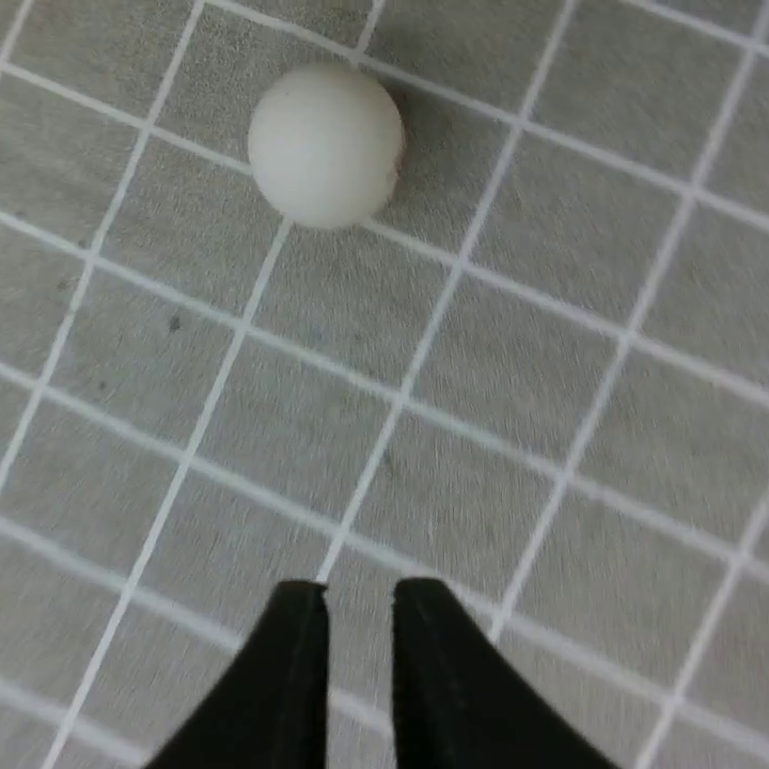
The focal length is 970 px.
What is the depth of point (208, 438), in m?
0.28
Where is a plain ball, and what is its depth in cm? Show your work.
Position in the image: (324, 142)
Edge pixels: (326, 64), (326, 228)
Size in the image = 228 - 64 = 164 px
Actual size ≈ 4.1 cm
Distance = focal length · actual size / size in the image = 970 · 4.1 / 164 = 24.2 cm
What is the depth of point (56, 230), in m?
0.29
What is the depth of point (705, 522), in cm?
26.2
